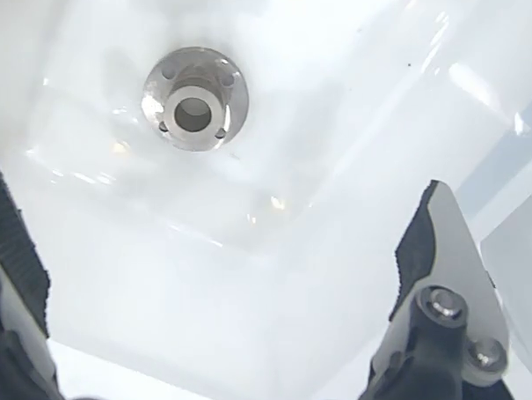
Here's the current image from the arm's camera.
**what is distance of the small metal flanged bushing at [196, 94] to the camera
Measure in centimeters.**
20.3

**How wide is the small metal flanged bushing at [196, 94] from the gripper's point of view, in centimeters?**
5.5

